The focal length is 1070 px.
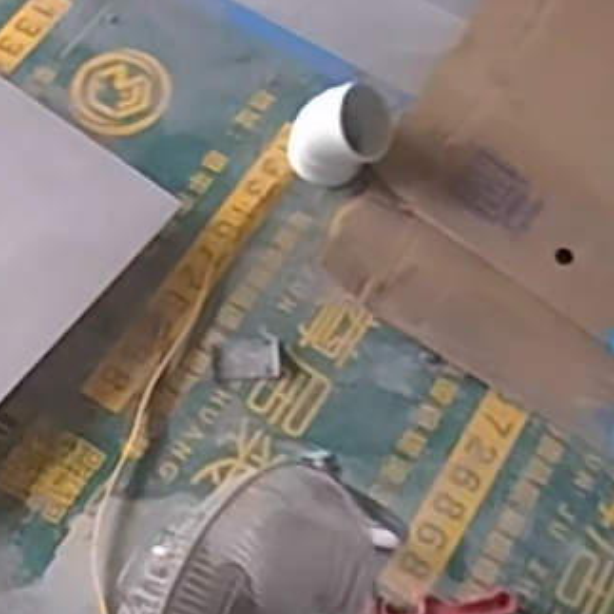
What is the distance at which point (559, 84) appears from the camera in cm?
158.9

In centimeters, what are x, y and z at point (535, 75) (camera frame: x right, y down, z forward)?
(33.9, -34.5, 159.2)

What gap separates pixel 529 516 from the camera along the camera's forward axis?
1458 millimetres

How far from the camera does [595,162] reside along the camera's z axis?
5.214ft

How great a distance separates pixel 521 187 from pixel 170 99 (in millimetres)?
565

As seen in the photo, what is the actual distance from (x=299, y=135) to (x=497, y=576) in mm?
712

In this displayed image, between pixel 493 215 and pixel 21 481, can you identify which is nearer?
pixel 21 481

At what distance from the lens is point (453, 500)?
1463mm

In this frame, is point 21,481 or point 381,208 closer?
point 21,481

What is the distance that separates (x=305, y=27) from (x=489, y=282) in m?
0.556

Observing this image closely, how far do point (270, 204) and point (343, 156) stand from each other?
13.2cm

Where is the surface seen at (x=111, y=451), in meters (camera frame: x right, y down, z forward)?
(-0.269, 0.198, 1.457)

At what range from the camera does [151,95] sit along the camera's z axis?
168.3cm

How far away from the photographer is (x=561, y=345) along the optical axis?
1.565 m

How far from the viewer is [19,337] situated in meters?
1.415

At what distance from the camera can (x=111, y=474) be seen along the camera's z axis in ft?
4.715

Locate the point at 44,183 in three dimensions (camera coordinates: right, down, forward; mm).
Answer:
(-363, -171, 1460)

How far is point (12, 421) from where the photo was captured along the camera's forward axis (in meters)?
1.433

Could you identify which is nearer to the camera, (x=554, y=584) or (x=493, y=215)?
(x=554, y=584)

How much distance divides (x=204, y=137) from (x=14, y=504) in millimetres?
633

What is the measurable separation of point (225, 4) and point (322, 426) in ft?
2.436
